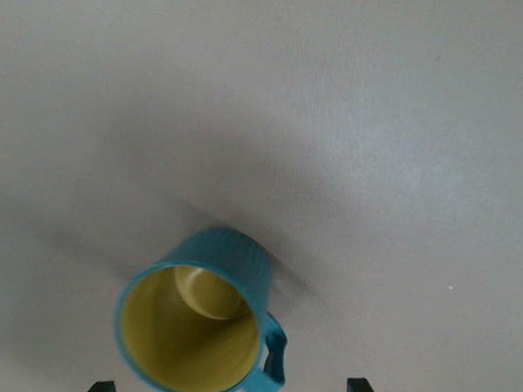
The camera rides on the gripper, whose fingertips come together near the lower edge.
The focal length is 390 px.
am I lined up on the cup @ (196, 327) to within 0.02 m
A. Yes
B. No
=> B
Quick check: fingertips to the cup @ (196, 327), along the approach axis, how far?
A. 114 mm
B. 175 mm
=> A
